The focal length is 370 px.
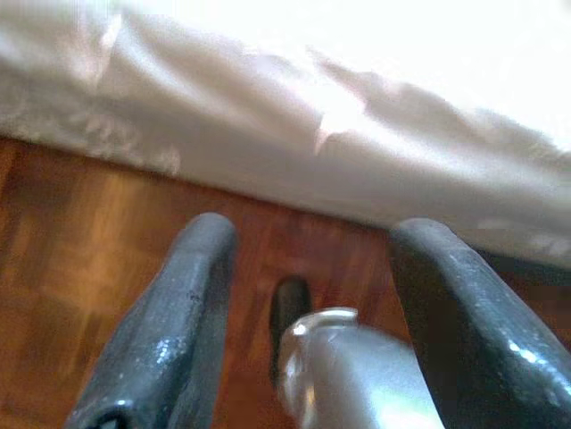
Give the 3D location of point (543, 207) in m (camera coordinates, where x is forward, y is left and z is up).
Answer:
(0.295, -0.215, 0.007)

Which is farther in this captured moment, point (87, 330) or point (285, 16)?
point (87, 330)

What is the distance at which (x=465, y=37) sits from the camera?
0.245 meters

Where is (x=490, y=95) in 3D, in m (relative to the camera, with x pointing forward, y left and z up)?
(0.245, -0.141, 0.085)

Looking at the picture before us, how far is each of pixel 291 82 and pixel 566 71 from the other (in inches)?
7.52

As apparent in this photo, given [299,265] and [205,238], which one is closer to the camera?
[205,238]

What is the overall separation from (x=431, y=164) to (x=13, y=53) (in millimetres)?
339

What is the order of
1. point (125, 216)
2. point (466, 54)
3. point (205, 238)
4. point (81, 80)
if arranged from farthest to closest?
1. point (125, 216)
2. point (81, 80)
3. point (466, 54)
4. point (205, 238)

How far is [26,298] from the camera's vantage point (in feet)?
2.174

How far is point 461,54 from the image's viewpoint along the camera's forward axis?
24.4cm

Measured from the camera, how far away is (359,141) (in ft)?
0.888

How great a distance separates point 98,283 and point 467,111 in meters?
0.660

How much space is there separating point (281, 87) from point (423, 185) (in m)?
0.141

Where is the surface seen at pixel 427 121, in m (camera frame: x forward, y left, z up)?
(0.257, -0.101, 0.068)

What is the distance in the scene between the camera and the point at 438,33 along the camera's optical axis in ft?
0.802

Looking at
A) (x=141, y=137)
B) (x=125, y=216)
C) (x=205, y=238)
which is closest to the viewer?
(x=205, y=238)

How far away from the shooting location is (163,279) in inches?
2.63

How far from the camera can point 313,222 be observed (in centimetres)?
66.0

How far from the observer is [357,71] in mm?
248

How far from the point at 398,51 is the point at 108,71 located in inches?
8.56

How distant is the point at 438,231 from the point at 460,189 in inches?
9.15

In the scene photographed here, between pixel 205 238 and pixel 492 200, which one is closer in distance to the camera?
pixel 205 238

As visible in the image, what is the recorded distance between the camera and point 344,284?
25.95 inches
